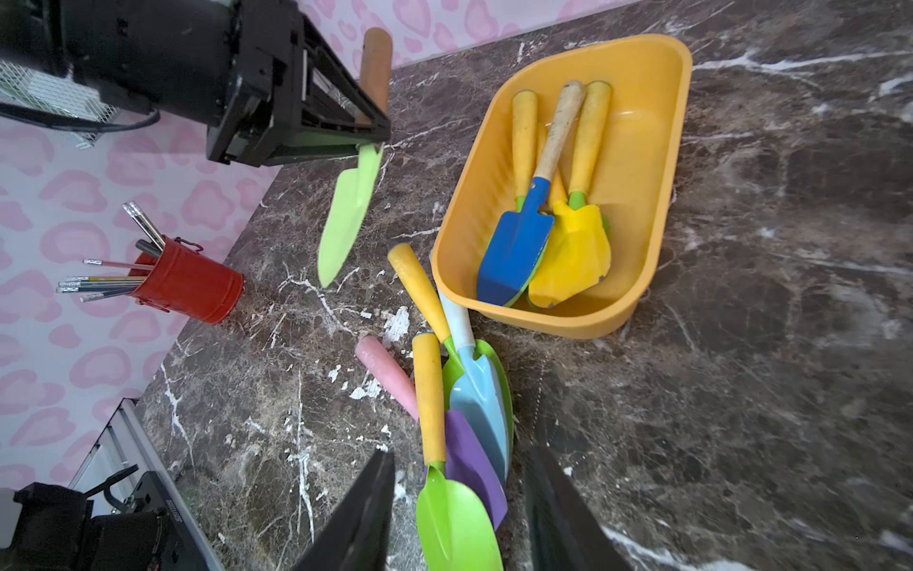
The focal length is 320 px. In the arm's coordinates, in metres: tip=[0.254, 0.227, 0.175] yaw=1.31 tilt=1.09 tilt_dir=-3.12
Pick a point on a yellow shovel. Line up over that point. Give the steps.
Yellow shovel: pixel (575, 264)
Spot straight below the gripper: (564, 487)
Gap right in the image ≈ 0.039 m
Gap up in the image ≈ 0.138 m
Image right, in the arm's axes = (cos(yaw), sin(yaw)) = (cos(1.31), sin(1.31)) = (0.258, 0.966)
Image up, in the arm's axes = (-sin(yaw), cos(yaw)) = (-0.966, 0.258)
Move = gap right · image right + gap up · image up = 0.039 · (0.258, 0.966) + 0.138 · (-0.966, 0.258) = (-0.123, 0.073) m
Goal = tip + move = (0.254, 0.227) + (-0.123, 0.073) = (0.131, 0.300) m
Distance to move = √((-0.123)² + 0.073²) = 0.143 m
Lined up already (within 0.02 m)? 0.143 ≥ 0.02, so no
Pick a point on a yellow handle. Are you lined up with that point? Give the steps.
Yellow handle: pixel (401, 256)
Spot straight below the gripper: (564, 487)
Gap right in the image ≈ -0.111 m
Gap up in the image ≈ 0.177 m
Image right, in the arm's axes = (cos(yaw), sin(yaw)) = (cos(1.31), sin(1.31)) = (0.258, 0.966)
Image up, in the arm's axes = (-sin(yaw), cos(yaw)) = (-0.966, 0.258)
Move = gap right · image right + gap up · image up = -0.111 · (0.258, 0.966) + 0.177 · (-0.966, 0.258) = (-0.200, -0.062) m
Goal = tip + move = (0.254, 0.227) + (-0.200, -0.062) = (0.054, 0.165) m
Distance to move = √((-0.200)² + (-0.062)²) = 0.209 m
Lined up (within 0.02 m)? 0.209 ≥ 0.02, so no
